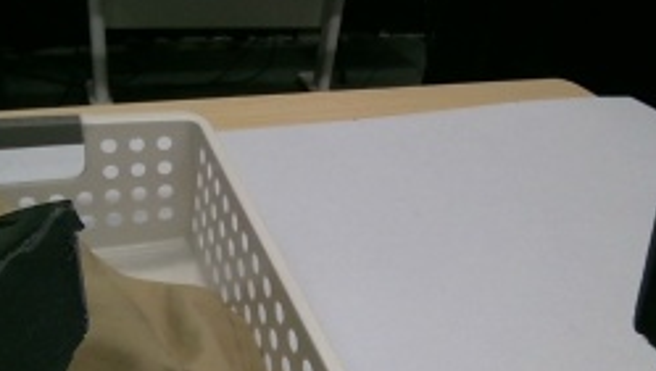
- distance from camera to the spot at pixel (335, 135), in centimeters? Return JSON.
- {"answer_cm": 50}
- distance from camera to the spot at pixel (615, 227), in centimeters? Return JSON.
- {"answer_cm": 46}
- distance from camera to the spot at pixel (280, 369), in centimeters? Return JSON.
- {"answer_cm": 23}
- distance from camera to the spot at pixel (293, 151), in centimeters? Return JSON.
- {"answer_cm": 47}
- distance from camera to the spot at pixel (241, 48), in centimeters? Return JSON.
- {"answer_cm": 235}
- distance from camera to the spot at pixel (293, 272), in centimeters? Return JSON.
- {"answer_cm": 34}
